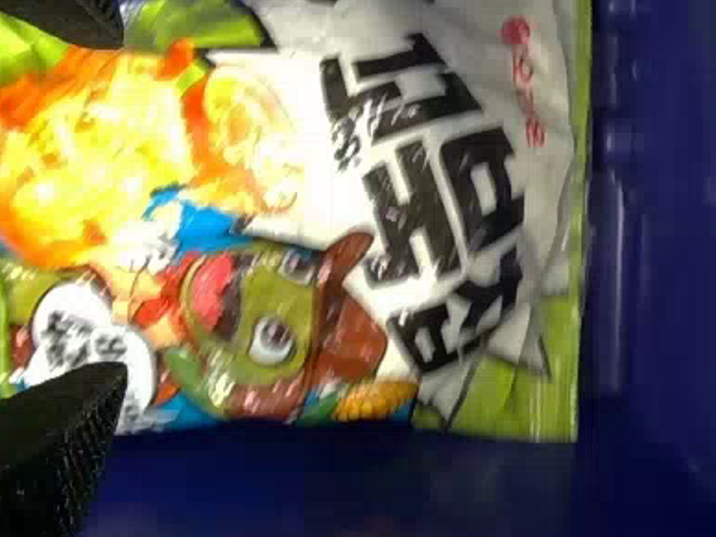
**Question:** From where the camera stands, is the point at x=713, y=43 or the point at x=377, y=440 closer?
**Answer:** Between the point at x=713, y=43 and the point at x=377, y=440, the one that comes first in depth is the point at x=713, y=43.

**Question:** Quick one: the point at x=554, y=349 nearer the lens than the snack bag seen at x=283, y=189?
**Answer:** No.

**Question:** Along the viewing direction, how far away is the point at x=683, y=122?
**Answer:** The point at x=683, y=122 appears at a camera distance of 22.6 cm.

